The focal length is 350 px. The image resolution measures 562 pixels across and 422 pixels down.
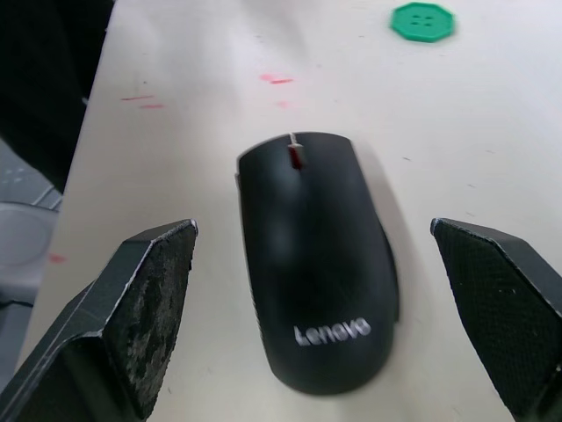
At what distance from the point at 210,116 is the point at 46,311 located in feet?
0.43

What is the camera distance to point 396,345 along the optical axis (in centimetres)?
13.6

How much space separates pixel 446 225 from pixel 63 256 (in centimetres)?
16.5

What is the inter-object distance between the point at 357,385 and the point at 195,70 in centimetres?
20.8

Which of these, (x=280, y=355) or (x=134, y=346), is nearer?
(x=134, y=346)

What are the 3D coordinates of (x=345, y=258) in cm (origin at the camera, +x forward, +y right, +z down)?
(13.4, 2.5, 1.9)

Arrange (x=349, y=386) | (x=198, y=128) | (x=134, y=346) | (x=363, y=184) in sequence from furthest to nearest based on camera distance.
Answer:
(x=198, y=128) > (x=363, y=184) > (x=349, y=386) > (x=134, y=346)

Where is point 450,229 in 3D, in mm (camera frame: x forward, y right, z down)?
(89, 44, 5)

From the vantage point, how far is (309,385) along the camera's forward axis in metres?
0.13

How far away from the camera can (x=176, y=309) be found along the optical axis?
8.1 cm

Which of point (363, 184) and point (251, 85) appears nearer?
point (363, 184)

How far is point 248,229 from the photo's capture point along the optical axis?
0.15 metres

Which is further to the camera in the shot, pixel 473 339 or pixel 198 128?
pixel 198 128

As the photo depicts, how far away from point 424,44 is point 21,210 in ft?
1.27

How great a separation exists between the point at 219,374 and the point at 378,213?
0.332ft

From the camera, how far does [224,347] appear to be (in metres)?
0.14

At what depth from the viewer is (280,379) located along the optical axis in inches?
5.14

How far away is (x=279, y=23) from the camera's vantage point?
255 mm

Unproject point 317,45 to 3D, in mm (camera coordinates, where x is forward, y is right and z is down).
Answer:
(239, 25, -114)

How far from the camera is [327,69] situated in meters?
0.23

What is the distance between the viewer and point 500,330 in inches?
2.79

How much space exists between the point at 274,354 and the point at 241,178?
8.3 cm

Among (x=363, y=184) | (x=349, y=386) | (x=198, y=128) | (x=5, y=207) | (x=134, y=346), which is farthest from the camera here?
(x=5, y=207)
